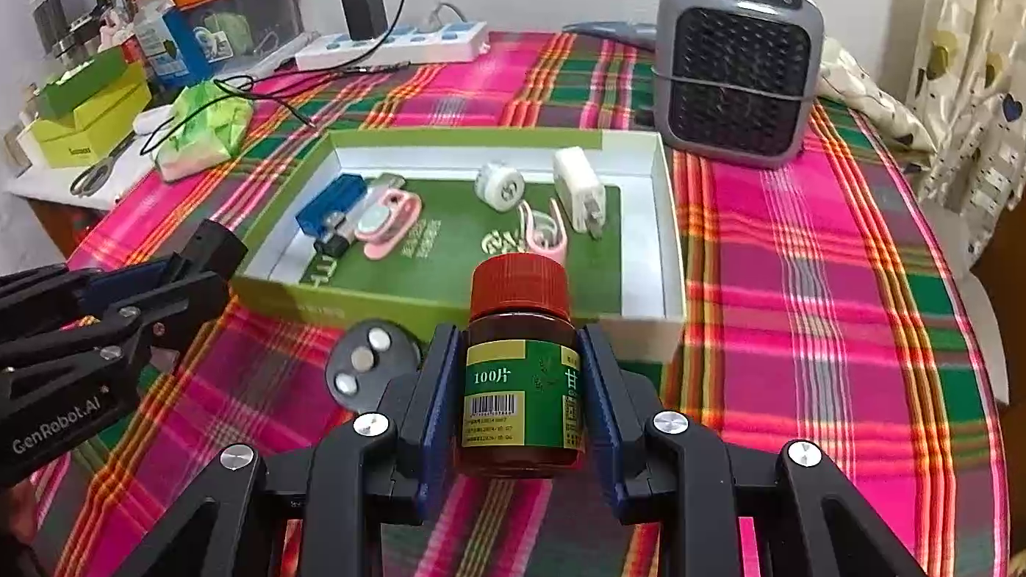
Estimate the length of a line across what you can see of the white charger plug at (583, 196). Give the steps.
Actual span ≈ 5.6 cm
Edges: (562, 148), (600, 235)
Span in pixels = √((600 − 562)² + (235 − 148)²) = 95 px
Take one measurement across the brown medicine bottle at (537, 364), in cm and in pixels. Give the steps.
Actual span ≈ 2.9 cm
Edges: (461, 364), (582, 364)
Span in pixels = 582 − 461 = 121 px
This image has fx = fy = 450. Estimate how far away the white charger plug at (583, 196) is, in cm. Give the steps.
Distance from the camera = focal length × actual span ÷ span in pixels = 450 × 5.6 ÷ 95 = 26.5 cm
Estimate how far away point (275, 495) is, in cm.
6.2
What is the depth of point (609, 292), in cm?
23.1
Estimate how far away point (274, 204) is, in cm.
26.1
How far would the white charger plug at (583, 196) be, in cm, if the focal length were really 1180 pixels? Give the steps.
Distance from the camera = focal length × actual span ÷ span in pixels = 1180 × 5.6 ÷ 95 = 69.6 cm
